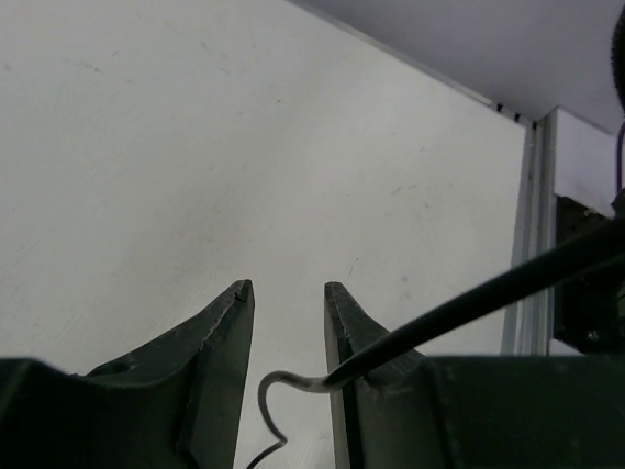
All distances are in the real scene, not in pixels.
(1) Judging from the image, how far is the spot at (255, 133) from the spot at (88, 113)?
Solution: Looks like 15.6 cm.
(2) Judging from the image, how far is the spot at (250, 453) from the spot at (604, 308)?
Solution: Looks like 39.4 cm.
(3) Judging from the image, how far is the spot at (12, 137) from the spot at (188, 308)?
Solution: Looks like 21.0 cm.
